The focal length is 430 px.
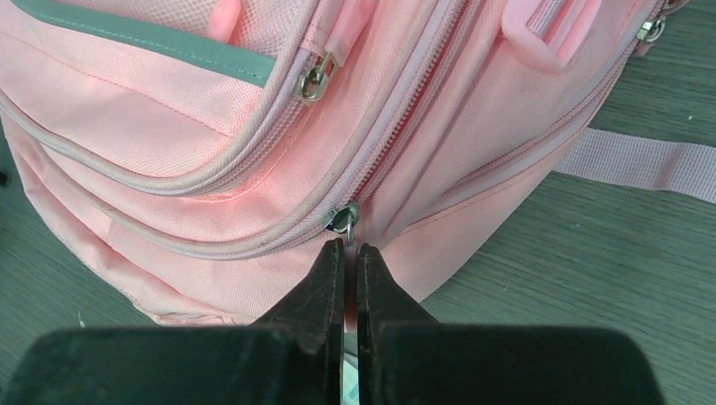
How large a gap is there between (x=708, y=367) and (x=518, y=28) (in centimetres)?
18.0

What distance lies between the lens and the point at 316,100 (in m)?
0.135

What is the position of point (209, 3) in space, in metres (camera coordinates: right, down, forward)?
(-0.051, -0.069, 0.149)

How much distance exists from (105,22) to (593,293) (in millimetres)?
246

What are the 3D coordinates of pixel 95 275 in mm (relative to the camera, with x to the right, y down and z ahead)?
(-216, 60, 351)

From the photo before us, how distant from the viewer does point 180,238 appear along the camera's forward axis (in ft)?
0.548

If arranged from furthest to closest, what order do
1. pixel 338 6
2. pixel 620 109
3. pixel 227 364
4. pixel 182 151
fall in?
pixel 620 109 → pixel 182 151 → pixel 338 6 → pixel 227 364

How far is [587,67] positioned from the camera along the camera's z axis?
151 millimetres

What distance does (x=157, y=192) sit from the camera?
6.07 inches

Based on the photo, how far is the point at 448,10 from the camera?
0.120 metres

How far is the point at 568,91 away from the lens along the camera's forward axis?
153mm

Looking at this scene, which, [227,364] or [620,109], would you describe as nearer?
[227,364]

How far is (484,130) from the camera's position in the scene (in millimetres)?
149

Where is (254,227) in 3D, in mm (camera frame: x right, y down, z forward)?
(-36, 9, 148)

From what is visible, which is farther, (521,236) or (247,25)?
(521,236)

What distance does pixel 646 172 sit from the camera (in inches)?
8.01

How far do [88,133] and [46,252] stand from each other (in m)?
0.279

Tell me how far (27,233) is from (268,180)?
36.6cm

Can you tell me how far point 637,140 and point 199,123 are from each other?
0.198m

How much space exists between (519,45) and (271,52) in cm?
7.7

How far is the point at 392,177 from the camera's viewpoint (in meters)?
0.144

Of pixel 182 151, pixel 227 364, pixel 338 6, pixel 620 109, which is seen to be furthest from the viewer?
pixel 620 109

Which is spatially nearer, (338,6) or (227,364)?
(227,364)
